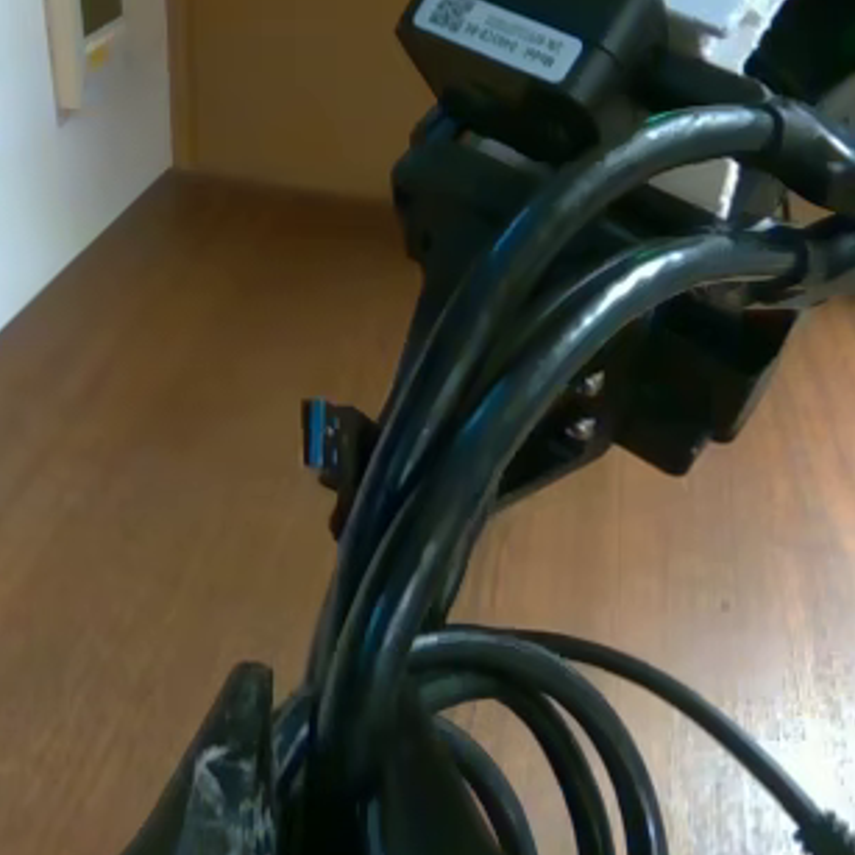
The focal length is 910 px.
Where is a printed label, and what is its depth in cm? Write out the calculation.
Location: (499, 34)
Opposite edges: (422, 3), (572, 63)
Apparent size = √((572 − 422)² + (63 − 3)²) = 162 px
Physical size ≈ 2.9 cm
Distance from the camera = focal length × physical size ÷ apparent size = 910 × 2.9 ÷ 162 = 16.3 cm
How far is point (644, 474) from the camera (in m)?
0.651
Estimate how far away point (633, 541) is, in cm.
59.5
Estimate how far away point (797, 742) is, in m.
0.479
